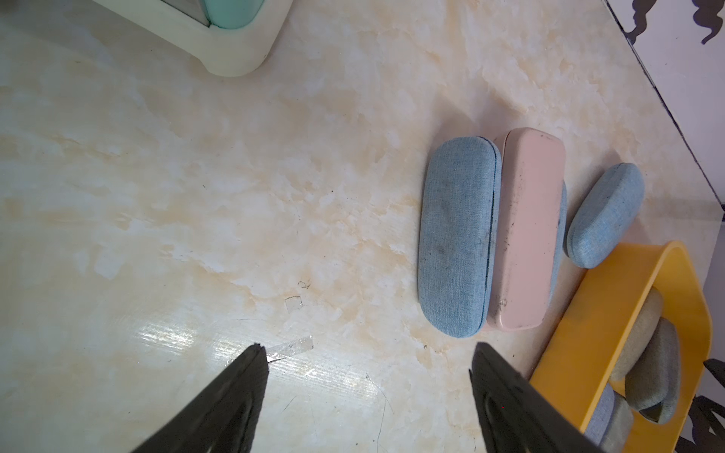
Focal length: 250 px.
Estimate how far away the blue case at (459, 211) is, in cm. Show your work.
Actual size ≈ 15.0 cm
Edge pixels: (448, 334), (467, 137)
Size in the image = sqrt((467 - 448)^2 + (334 - 137)^2) = 198 px
Depth = focal length * actual size / size in the image = 250 * 15.0 / 198 = 18.9 cm
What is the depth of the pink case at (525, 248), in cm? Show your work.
Actual size ≈ 15.5 cm
Edge pixels: (522, 328), (530, 128)
Size in the image = sqrt((530 - 522)^2 + (328 - 128)^2) = 200 px
Depth = focal length * actual size / size in the image = 250 * 15.5 / 200 = 19.4 cm
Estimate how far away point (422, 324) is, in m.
0.249
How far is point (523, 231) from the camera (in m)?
0.205
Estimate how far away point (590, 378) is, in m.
0.268
